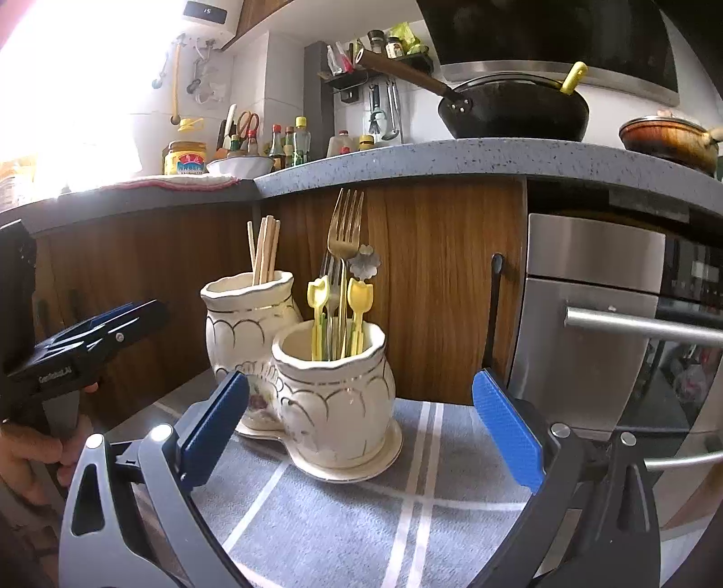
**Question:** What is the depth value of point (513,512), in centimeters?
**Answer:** ~13.9 cm

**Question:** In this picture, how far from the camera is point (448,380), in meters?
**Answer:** ~0.388 m

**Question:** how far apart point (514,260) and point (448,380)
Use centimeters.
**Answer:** ~19.9 cm

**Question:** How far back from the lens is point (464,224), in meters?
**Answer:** ~0.324 m

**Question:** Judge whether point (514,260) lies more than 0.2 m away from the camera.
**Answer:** yes

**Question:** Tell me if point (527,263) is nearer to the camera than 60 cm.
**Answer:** yes

